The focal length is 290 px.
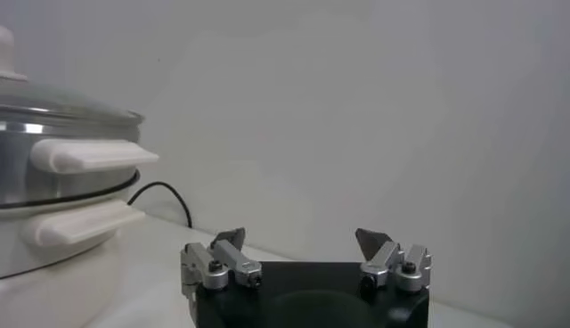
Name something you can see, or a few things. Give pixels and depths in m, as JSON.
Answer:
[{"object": "lidded steamer", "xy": [61, 168], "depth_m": 0.204}]

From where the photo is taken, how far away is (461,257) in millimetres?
465

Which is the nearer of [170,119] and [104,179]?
[104,179]

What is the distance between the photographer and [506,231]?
44.5 centimetres

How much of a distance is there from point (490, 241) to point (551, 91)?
0.772ft

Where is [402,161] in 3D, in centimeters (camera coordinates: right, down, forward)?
(18.8, -0.6, 48.1)

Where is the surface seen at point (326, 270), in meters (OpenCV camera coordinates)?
(0.021, 0.057, 0.158)

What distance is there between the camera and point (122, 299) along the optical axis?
354mm

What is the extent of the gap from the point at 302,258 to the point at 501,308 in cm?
32.7

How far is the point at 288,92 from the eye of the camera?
52.4 centimetres

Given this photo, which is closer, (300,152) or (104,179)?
(104,179)

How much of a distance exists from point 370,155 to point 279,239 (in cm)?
22.9

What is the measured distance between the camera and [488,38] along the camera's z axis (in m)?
0.429

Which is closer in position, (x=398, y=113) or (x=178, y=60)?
(x=398, y=113)

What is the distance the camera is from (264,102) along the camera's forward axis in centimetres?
53.7

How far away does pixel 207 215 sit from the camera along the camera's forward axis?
592mm

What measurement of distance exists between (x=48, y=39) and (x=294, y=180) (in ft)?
2.106

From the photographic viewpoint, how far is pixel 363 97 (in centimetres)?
48.8
